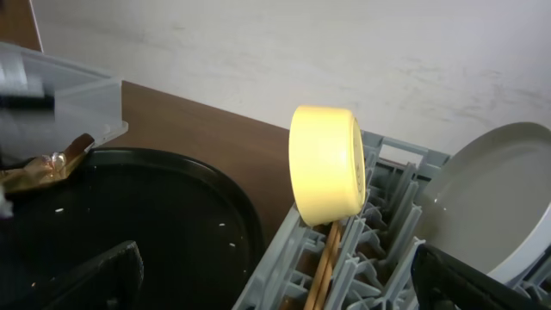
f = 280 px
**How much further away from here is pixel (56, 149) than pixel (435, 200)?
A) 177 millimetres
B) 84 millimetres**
B

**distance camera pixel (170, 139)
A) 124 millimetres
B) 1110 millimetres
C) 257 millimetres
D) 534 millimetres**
D

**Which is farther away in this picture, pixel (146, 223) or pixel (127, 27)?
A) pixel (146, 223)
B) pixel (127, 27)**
B

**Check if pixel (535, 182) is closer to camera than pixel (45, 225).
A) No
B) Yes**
B

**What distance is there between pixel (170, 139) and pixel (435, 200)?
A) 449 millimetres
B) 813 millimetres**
A

